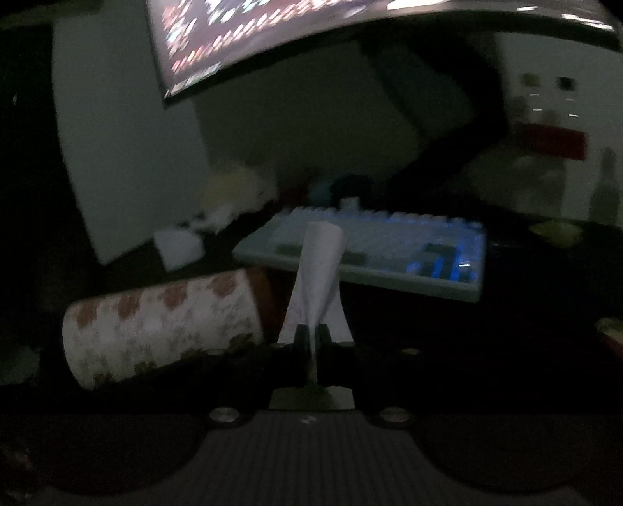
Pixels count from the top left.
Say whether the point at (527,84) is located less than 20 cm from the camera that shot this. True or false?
False.
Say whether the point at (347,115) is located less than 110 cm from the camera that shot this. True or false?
True.
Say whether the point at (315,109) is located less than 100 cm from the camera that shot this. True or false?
True.
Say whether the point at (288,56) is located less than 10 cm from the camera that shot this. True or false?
False.
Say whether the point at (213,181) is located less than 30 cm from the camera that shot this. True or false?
False.
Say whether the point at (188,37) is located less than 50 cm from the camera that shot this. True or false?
True.
